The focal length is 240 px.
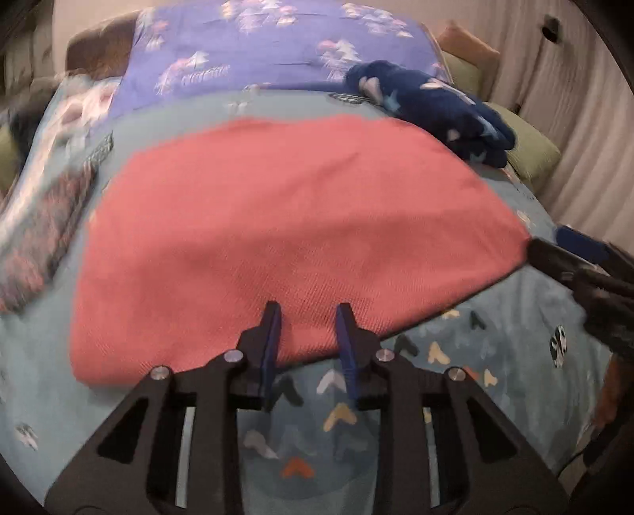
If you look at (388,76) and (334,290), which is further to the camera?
(388,76)

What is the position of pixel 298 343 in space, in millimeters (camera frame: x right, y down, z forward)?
(-4, 45, 111)

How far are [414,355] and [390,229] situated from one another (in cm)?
8.5

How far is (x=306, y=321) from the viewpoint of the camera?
0.12 metres

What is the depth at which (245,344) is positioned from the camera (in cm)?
8.6

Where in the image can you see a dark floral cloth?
(40, 237)

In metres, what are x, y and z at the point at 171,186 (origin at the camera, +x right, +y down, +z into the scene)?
(-0.113, -0.052, 0.176)

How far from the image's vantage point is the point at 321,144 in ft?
0.78

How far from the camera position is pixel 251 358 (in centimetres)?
7.9

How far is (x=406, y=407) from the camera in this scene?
5.2 cm

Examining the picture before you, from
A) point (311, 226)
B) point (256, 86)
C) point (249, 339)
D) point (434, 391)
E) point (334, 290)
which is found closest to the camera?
point (434, 391)

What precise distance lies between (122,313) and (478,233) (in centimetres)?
26.8

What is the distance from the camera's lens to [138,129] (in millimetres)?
362

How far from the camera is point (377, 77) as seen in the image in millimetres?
379

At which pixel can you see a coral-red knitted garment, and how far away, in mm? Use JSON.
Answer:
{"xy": [294, 237], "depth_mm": 146}

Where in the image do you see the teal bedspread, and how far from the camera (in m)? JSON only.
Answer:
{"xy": [495, 356], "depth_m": 0.111}

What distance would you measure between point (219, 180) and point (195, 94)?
1.992 ft

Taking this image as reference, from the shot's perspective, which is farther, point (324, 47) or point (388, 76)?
point (324, 47)

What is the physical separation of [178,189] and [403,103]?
1.182 feet

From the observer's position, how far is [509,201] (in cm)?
25.6
